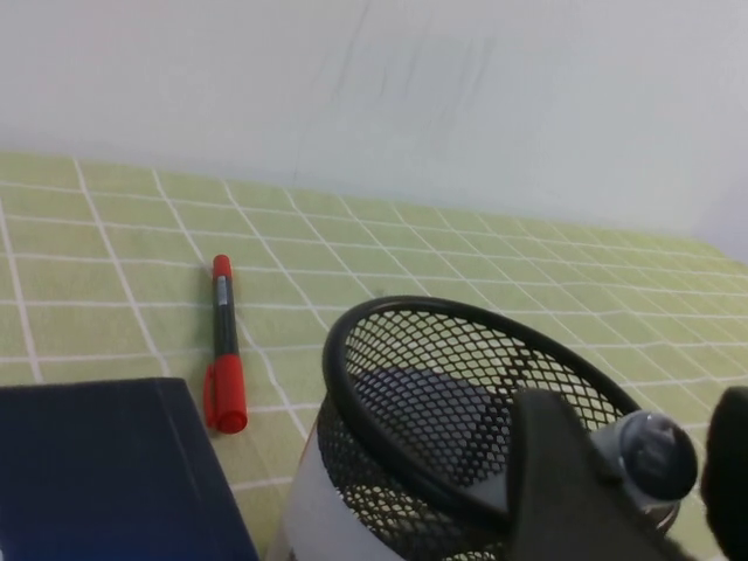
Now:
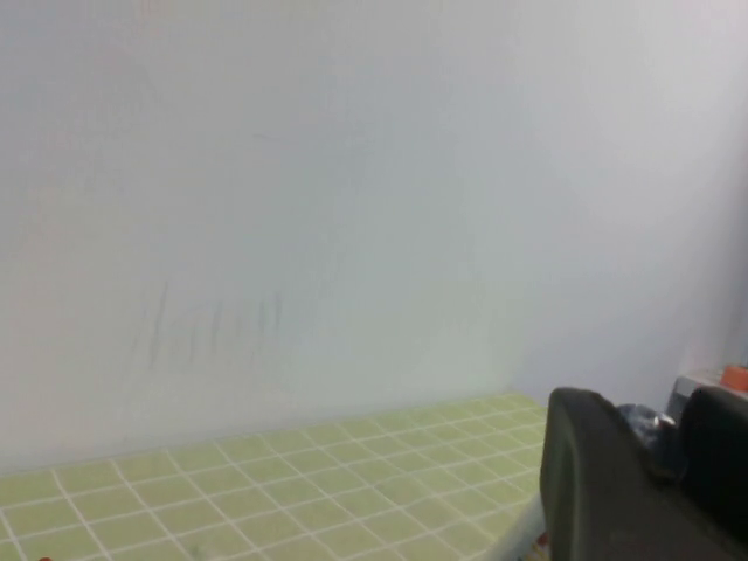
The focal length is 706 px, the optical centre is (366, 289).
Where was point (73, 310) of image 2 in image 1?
out of view
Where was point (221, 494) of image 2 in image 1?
[399, 250]
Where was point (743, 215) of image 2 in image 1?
out of view
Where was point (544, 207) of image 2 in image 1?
out of view
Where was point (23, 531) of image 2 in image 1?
[195, 227]
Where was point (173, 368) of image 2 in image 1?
[364, 100]
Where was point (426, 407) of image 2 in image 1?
[607, 229]
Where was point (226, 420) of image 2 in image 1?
[402, 180]
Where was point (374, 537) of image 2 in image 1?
[570, 333]
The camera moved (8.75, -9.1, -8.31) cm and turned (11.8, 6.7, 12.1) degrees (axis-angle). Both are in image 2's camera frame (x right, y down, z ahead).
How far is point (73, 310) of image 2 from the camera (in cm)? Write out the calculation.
Match in image 1: out of view, so can't triangulate
Depth ≈ 55.6 cm
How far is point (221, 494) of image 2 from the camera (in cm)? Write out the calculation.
Match in image 1: (399, 250)
Lens distortion: small
Without the rotation = (399, 250) rotated by (-11.8, -6.7, -12.1) degrees = (323, 398)
Shift in x = 323 − 221 = 102 px
Pixels from centre = 323 − 366 = -43 px
Depth = (focal length × move right − pixels from centre × move ahead) / shift = (706 × 8.75 − (-43) × (-8.31)) / 102 = (6177.5 − 357.33) / 102 = 5820.17 / 102 = 57.1 cm
